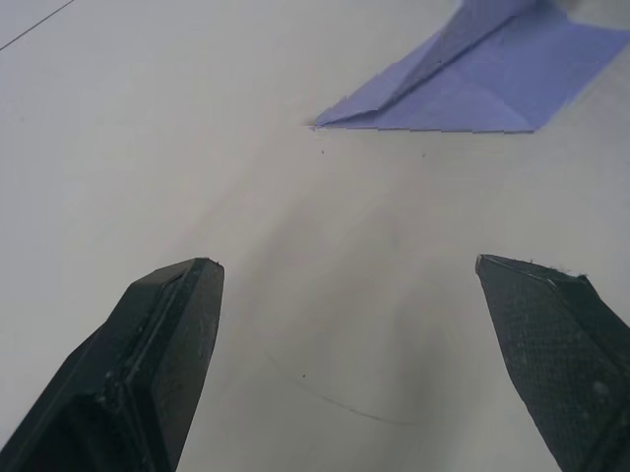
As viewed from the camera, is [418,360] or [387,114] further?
[387,114]

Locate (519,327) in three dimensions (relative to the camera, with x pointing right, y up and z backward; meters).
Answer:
(0.043, -0.020, -0.081)

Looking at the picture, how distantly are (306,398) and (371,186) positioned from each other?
0.320ft

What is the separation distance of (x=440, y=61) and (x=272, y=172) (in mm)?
111

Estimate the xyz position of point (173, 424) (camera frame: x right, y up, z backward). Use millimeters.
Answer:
(-24, -32, -66)

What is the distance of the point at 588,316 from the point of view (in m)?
0.065

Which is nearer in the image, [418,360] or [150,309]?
[150,309]

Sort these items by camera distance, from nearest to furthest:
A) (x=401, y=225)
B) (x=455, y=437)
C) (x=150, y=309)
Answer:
(x=150, y=309) < (x=455, y=437) < (x=401, y=225)

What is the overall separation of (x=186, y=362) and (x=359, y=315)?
93 millimetres

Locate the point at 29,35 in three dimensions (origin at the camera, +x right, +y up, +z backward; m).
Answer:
(-0.160, 0.111, -0.213)

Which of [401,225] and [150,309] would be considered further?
[401,225]

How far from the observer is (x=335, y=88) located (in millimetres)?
205

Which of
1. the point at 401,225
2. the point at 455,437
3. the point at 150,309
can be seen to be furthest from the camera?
the point at 401,225

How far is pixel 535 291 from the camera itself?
75 mm

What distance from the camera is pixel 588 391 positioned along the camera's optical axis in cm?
6.1

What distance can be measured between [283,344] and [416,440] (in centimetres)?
5.7

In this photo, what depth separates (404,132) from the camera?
0.195 m

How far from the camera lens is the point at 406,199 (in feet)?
0.593

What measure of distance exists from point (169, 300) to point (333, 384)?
0.091 metres

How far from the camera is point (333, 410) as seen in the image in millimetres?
138

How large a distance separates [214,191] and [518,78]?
171 millimetres

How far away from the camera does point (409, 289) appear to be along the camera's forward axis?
158mm

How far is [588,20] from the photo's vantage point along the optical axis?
0.735ft
